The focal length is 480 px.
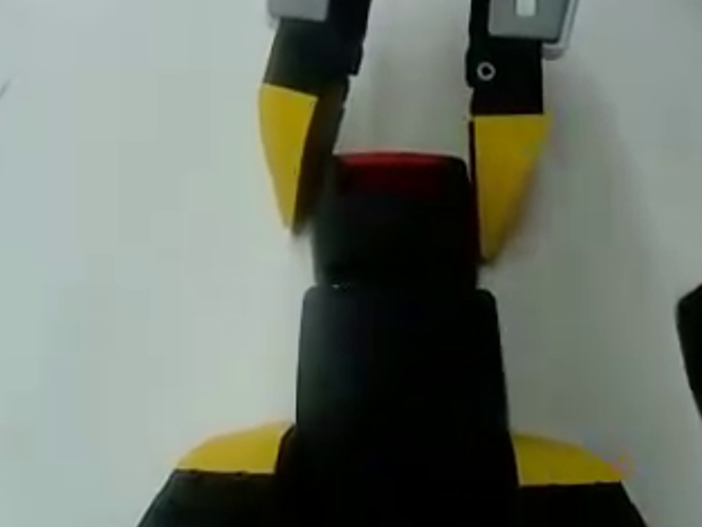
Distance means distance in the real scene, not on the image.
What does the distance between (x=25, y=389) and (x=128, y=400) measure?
47 millimetres

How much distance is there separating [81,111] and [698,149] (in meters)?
0.320

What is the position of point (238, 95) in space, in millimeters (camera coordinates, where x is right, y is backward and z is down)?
(-55, -211, -79)

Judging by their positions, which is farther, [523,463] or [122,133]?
[122,133]

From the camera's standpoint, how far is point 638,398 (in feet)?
0.424

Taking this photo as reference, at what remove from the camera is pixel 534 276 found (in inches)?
6.09

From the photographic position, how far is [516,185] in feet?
0.451

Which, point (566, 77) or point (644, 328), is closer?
point (644, 328)

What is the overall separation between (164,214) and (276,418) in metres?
0.092

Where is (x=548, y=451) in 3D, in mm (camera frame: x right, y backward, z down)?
(42, -93, 43)

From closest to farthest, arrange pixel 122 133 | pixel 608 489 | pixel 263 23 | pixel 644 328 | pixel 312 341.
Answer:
1. pixel 608 489
2. pixel 312 341
3. pixel 644 328
4. pixel 122 133
5. pixel 263 23

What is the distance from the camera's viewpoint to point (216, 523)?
0.074 m

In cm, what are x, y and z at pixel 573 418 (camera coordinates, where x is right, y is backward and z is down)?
(6.7, -12.9, 4.9)

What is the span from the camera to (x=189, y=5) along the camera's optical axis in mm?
264

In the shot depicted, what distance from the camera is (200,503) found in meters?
0.079

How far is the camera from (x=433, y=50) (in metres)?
0.222

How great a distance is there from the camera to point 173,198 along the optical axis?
7.13 inches

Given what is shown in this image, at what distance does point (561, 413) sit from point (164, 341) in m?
0.129

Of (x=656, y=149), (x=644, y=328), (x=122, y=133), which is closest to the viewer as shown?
(x=644, y=328)

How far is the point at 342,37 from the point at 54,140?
167 mm

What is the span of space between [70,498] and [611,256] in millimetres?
207

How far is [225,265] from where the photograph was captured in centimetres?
16.4

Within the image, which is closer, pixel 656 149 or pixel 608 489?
pixel 608 489
